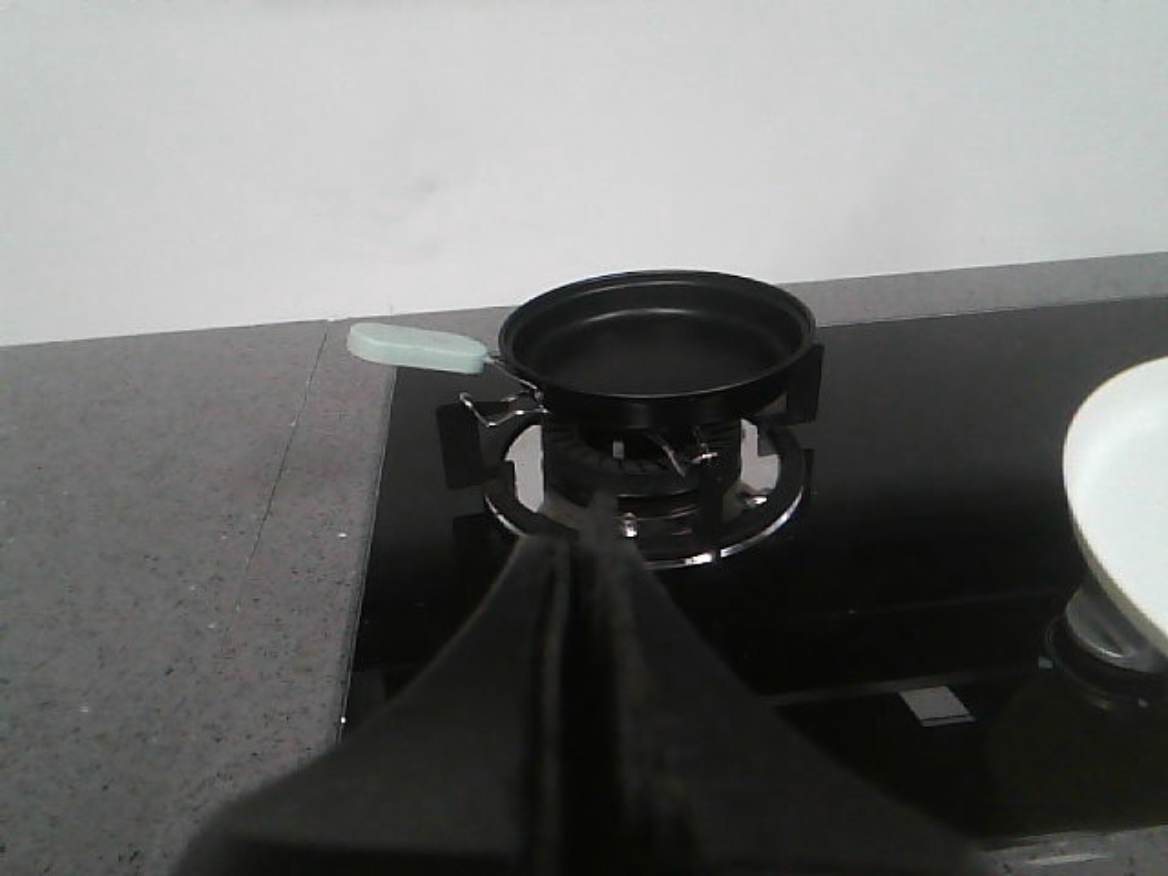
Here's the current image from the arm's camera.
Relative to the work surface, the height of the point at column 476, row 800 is 0.23m.
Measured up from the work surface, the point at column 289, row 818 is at 0.24m.
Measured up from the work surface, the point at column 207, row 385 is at 0.00m.
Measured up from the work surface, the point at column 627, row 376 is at 0.06m.
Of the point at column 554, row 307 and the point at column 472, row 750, the point at column 472, row 750 is higher.
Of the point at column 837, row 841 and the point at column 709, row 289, the point at column 709, row 289 is lower.
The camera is 0.29m above the work surface.
